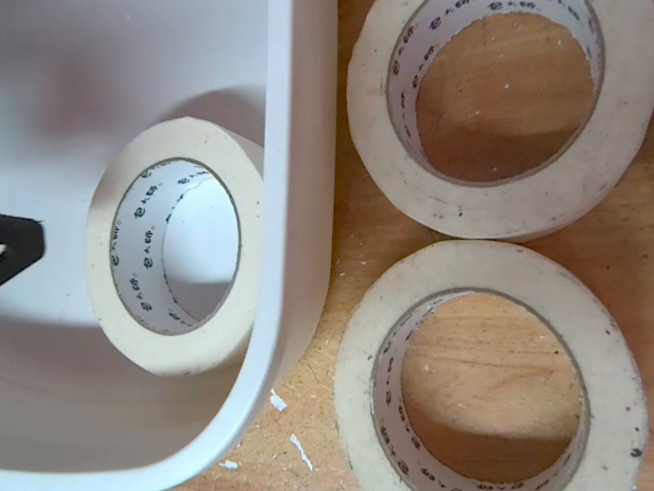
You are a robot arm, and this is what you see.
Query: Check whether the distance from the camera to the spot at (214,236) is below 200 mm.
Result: no
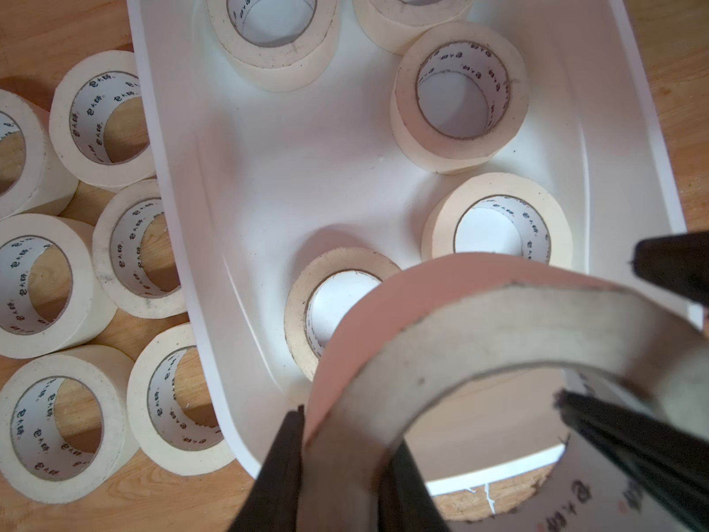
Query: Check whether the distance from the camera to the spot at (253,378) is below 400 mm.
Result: yes
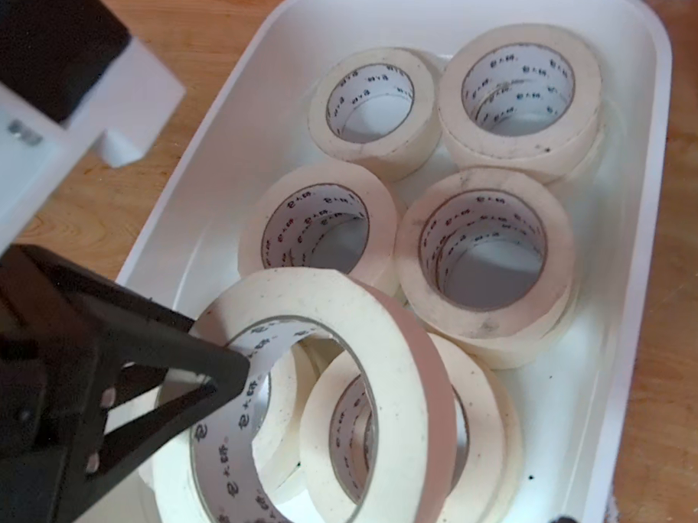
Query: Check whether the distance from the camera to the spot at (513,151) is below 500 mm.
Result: yes
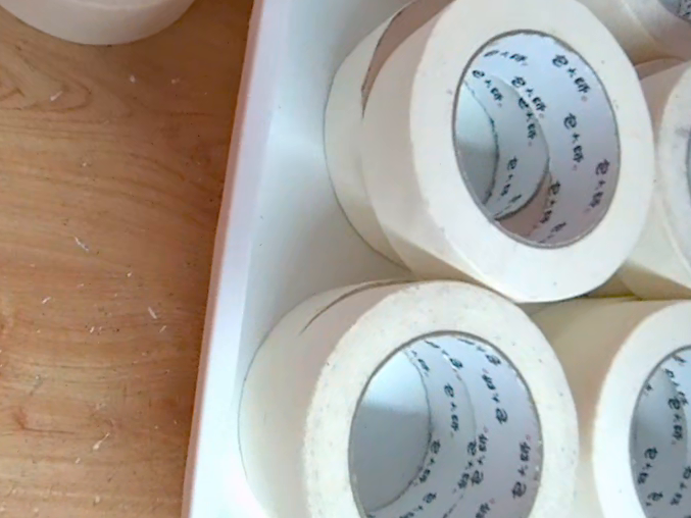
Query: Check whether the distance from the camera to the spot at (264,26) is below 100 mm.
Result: no
